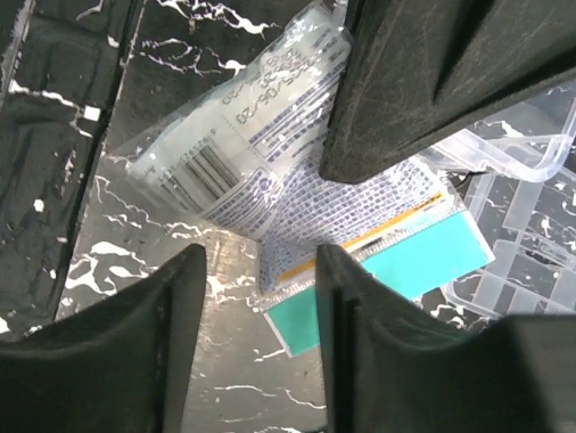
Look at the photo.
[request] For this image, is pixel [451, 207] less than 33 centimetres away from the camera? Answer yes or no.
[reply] yes
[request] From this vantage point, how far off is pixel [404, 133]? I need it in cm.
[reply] 11.9
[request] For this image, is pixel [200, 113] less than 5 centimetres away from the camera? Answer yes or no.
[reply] no
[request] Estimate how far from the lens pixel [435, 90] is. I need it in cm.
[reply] 11.1
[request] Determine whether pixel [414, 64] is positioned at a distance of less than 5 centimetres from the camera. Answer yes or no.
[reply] no
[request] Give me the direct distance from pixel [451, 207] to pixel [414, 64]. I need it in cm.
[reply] 5.6
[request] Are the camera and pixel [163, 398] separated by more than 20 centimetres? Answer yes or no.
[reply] no
